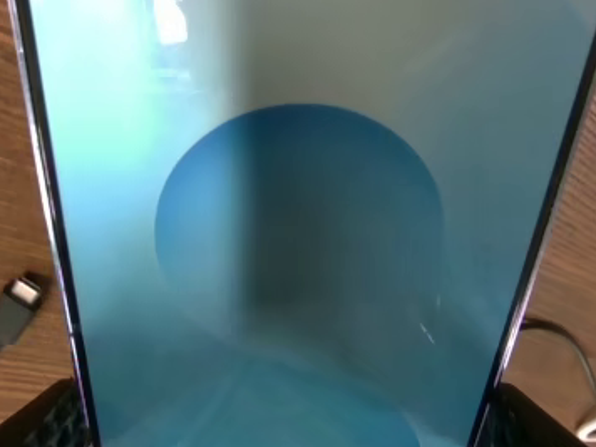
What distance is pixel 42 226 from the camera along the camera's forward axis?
0.153 m

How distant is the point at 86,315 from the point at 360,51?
0.175ft

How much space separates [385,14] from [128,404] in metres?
0.069

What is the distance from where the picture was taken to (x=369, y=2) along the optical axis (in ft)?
0.204

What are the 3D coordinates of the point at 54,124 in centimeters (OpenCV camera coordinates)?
(-3.0, -1.2, 6.6)

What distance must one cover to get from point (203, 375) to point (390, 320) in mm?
30

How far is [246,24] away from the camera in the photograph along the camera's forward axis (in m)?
0.062

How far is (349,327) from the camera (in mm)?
81

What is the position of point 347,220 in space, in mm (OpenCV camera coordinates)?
(7, 0, 74)

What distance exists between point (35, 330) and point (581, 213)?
208 millimetres

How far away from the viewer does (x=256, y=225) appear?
0.241ft

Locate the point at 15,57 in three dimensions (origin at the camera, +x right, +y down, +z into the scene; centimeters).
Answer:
(-6.1, -3.6, 11.6)

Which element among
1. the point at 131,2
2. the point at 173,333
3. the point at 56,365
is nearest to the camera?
the point at 131,2

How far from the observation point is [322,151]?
69 mm

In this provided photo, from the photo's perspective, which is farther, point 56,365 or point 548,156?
point 56,365

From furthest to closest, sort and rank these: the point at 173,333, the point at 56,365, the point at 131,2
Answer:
the point at 56,365 → the point at 173,333 → the point at 131,2

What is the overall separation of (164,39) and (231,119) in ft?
0.040

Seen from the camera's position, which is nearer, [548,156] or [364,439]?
[548,156]

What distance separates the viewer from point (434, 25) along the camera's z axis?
64mm

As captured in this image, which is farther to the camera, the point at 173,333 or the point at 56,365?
the point at 56,365

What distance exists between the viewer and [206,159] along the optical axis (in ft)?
0.227

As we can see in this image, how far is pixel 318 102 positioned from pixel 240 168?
0.043ft

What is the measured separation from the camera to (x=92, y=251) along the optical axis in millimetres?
74
